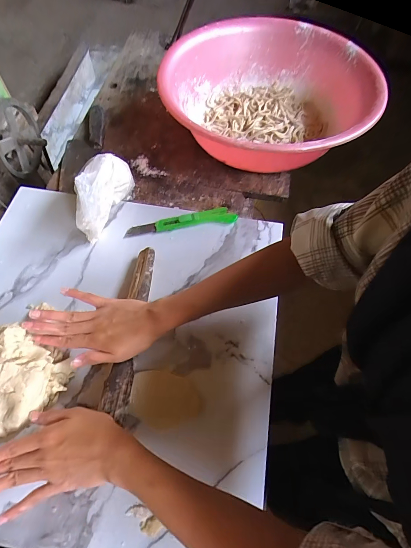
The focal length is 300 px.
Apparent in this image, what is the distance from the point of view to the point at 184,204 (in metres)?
0.569

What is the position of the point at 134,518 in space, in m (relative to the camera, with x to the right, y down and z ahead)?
(-0.082, 0.281, 0.348)

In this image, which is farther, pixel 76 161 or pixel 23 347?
pixel 76 161

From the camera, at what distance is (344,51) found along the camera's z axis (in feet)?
2.095

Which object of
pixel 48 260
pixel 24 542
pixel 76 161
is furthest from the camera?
pixel 76 161

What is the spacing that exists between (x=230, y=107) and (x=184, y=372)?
58.3 centimetres

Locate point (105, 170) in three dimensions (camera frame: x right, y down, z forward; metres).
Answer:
(-0.162, -0.168, 0.489)

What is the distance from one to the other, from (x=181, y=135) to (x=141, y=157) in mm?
112

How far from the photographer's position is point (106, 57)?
1945 mm

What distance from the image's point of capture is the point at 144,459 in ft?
1.009

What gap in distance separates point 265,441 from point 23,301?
0.406 meters

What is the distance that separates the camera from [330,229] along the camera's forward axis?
0.317 m

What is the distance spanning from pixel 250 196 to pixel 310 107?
27.0cm

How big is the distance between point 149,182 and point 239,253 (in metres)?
0.238

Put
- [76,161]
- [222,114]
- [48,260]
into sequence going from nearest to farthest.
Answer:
[48,260]
[76,161]
[222,114]

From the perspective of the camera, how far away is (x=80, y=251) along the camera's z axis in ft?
1.669

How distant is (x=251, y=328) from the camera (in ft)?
1.481

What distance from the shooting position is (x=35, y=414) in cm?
35.2

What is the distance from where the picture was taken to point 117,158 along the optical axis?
51.4 centimetres

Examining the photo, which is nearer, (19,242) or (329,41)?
(19,242)

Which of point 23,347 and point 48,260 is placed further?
point 48,260

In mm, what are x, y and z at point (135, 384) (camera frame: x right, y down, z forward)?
(-95, 150, 411)

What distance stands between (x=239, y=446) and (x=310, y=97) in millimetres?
707
